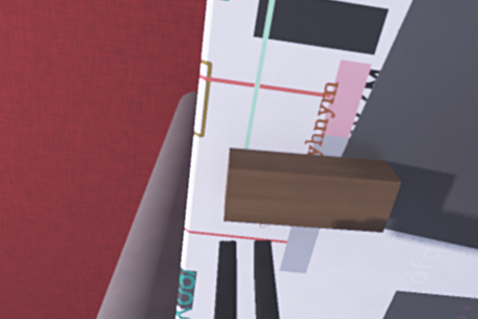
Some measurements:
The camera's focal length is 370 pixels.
The lateral and vertical move bringing the gripper in line with the spot at [450, 4] is 7 centimeters right and 7 centimeters up.
The lateral and vertical move bringing the gripper in line with the spot at [445, 9] is 7 centimeters right and 7 centimeters up.
To bring the tool in line with the block, nudge it right.
The forward offset of the block from the gripper's fingertips along the gripper's axis is 2 centimeters.
In the eye-in-hand camera, the up/down gap between the gripper's aim and the block is 1 centimeter up.
The remaining forward travel before the fingers are even with the spot at [445, 9] is 4 centimeters.
